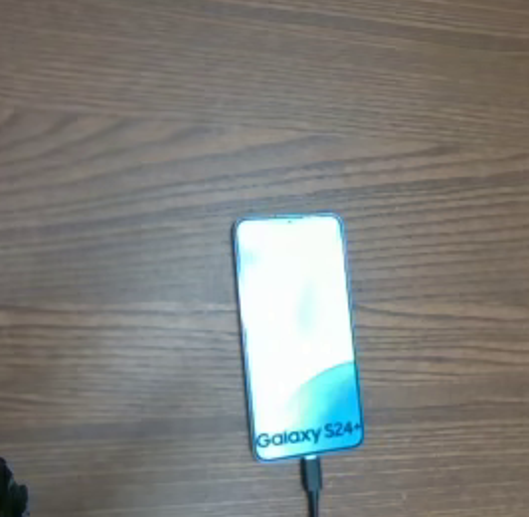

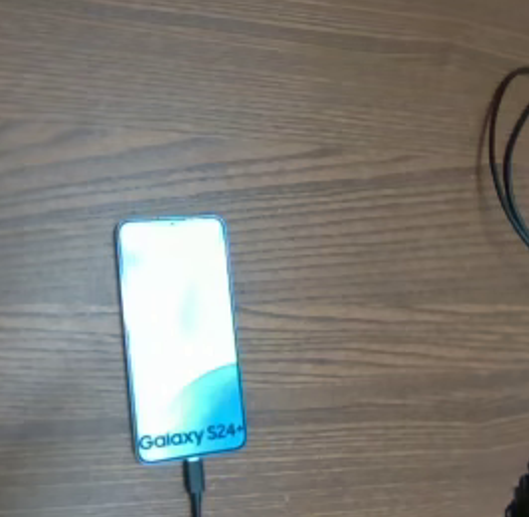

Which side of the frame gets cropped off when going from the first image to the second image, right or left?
left
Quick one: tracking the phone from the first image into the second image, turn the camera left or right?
left
